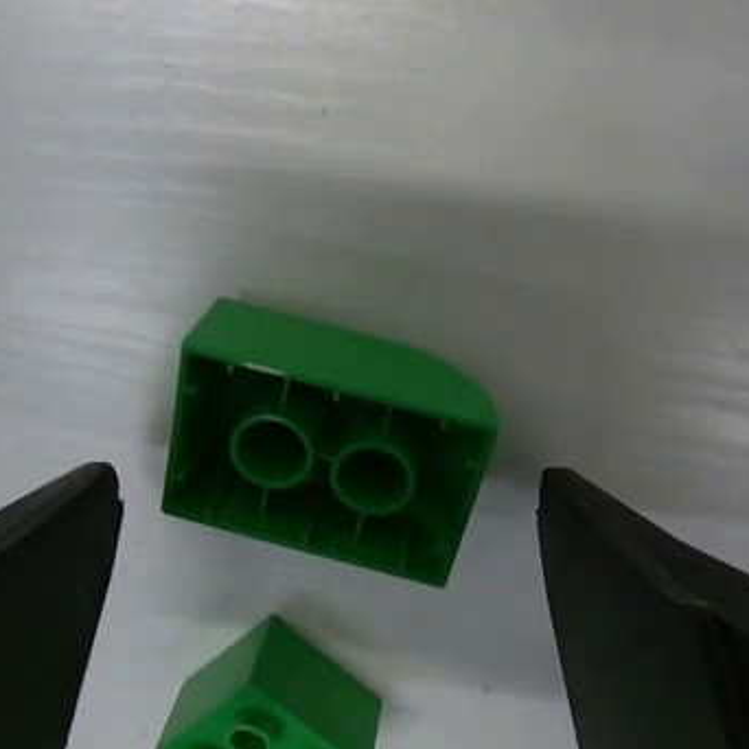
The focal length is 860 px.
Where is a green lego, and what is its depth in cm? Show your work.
Position in the image: (327, 439)
Edge pixels: (175, 398), (477, 481)
Apparent size = √((477 - 175)² + (481 - 398)²) = 313 px
True size ≈ 4.6 cm
Distance from the camera = focal length · true size / apparent size = 860 · 4.6 / 313 = 12.6 cm
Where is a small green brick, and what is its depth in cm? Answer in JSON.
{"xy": [274, 728], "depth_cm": 16.1}
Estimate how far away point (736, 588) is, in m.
0.091
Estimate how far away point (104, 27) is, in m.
0.128
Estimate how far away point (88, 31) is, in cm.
12.8
